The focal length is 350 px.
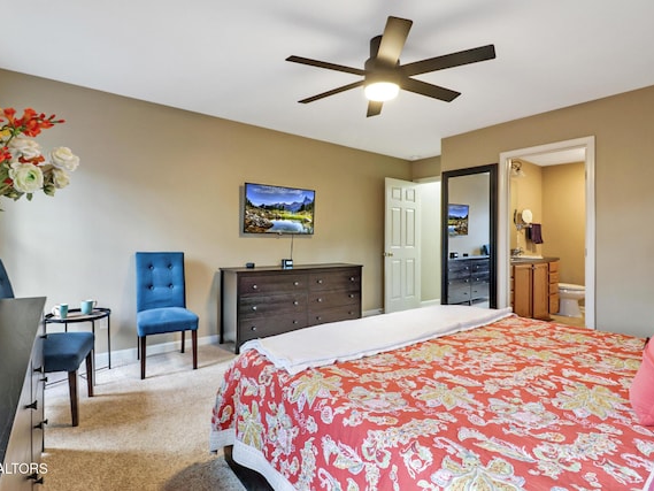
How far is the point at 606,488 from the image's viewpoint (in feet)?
2.72

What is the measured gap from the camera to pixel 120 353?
3.38 m

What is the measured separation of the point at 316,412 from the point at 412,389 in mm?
377

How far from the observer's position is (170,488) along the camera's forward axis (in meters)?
1.70

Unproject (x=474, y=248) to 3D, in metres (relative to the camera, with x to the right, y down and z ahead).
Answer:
(1.90, 0.05, 4.67)

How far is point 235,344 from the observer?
3.76 m

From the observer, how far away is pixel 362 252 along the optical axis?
5.59m

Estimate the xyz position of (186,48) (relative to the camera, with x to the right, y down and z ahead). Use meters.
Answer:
(-1.03, -1.44, 2.55)

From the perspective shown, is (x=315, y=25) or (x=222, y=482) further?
(x=315, y=25)

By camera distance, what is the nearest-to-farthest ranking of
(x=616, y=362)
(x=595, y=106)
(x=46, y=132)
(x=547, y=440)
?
(x=547, y=440)
(x=616, y=362)
(x=46, y=132)
(x=595, y=106)

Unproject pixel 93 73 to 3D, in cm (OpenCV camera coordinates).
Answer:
(-198, -146, 291)

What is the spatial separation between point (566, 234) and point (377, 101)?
18.1 ft

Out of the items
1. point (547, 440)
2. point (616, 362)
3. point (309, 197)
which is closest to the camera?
point (547, 440)

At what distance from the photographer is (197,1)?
80.9 inches

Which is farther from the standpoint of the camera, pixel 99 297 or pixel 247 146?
pixel 247 146

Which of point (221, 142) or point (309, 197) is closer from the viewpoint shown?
point (221, 142)

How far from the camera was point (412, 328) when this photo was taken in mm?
2087

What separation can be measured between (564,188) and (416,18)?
5.64 metres

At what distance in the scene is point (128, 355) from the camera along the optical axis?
342 cm

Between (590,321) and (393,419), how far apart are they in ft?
11.6

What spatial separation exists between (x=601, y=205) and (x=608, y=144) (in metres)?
0.59

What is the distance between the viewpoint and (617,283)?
351 cm

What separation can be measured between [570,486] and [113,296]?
12.0 ft
